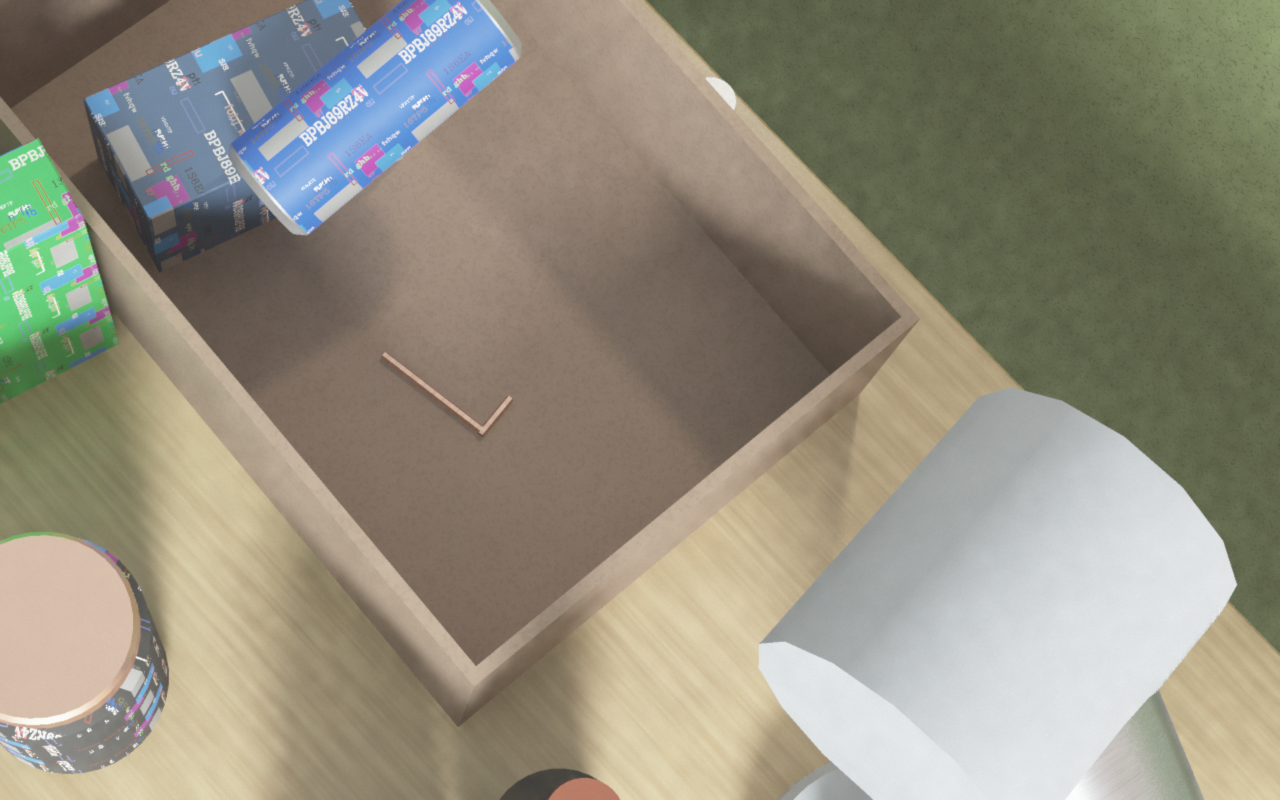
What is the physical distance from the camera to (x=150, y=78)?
1041 mm

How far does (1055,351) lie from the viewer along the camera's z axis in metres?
1.706

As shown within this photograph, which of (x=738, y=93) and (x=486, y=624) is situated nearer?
(x=486, y=624)

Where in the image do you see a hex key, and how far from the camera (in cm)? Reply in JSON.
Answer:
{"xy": [448, 403], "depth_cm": 108.7}

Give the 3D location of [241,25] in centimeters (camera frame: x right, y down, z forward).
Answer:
(-20.1, -18.9, 113.2)

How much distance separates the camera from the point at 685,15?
1.806 meters

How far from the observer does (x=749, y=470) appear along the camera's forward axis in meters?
1.028

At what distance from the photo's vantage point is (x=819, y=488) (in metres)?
1.107

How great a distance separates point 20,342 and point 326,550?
165 millimetres

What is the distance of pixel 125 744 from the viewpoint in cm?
99.4

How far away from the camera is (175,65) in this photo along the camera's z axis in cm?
104.4

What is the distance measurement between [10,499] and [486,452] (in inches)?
8.83

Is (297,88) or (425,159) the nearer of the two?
(297,88)

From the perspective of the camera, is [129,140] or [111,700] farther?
[129,140]

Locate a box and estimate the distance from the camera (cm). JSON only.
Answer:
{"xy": [197, 121], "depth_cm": 103.8}

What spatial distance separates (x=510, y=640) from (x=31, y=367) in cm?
27.4

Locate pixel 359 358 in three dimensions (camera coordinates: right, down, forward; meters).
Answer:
(-0.136, -0.020, 1.091)

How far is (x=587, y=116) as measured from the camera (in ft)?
3.750

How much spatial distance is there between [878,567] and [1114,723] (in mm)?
81
